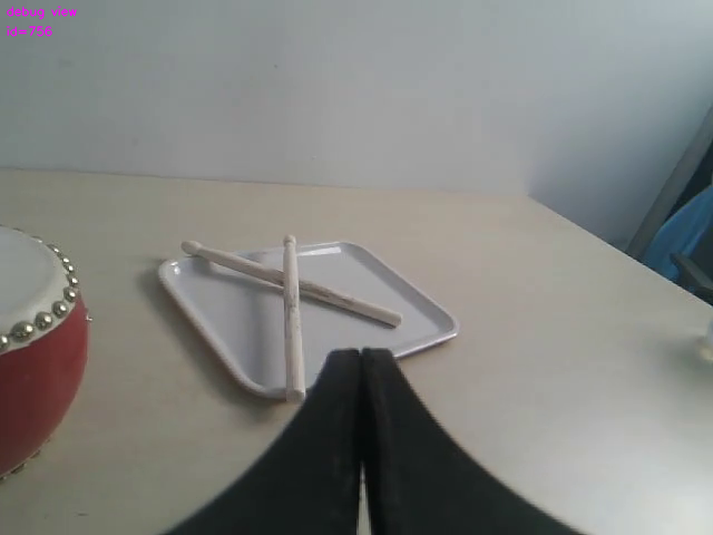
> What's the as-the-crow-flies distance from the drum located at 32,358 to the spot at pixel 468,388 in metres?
Approx. 0.347 m.
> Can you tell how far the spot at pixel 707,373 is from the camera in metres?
Approx. 0.653 m.
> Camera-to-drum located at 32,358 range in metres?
Approx. 0.265 m.
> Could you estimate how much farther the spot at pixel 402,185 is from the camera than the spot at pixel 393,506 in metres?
Approx. 0.854 m.
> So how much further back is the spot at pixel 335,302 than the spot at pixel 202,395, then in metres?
Approx. 0.142 m.
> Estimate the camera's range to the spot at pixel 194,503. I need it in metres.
Approx. 0.317 m.
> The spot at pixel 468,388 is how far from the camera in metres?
Approx. 0.489 m.
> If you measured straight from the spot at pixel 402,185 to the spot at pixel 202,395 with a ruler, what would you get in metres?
Approx. 0.595 m.
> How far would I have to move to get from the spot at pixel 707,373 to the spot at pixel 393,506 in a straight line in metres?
Approx. 0.729 m.
